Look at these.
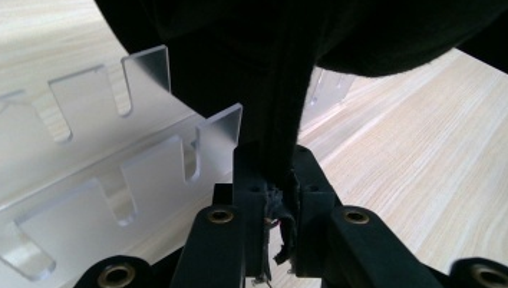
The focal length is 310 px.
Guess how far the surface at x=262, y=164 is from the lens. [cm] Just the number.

9.3

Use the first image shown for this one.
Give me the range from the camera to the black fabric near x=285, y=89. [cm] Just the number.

7.6

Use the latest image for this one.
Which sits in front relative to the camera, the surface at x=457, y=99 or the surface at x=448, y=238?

surface at x=448, y=238

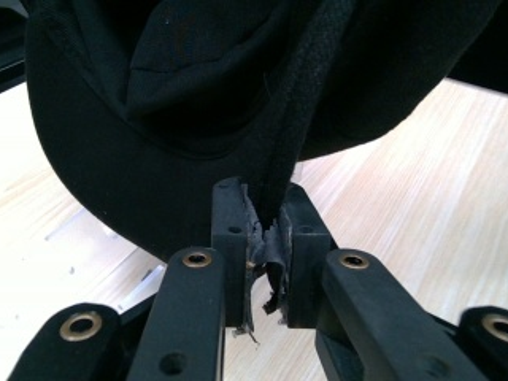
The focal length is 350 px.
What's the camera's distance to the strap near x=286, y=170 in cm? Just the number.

8.8

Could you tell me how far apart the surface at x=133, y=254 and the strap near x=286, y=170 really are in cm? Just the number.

21.3

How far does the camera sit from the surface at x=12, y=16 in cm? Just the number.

108.1

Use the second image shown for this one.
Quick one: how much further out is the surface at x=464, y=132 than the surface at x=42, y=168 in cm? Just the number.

5.0

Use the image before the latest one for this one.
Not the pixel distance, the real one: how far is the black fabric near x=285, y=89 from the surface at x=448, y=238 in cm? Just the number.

21.1

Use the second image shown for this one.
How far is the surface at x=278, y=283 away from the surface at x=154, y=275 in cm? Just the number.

18.8

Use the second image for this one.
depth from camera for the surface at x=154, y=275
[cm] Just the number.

25.4

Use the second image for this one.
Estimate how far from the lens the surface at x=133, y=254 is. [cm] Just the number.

26.6

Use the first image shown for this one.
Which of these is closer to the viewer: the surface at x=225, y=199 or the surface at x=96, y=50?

surface at x=225, y=199

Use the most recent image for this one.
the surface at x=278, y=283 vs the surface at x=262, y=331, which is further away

surface at x=262, y=331

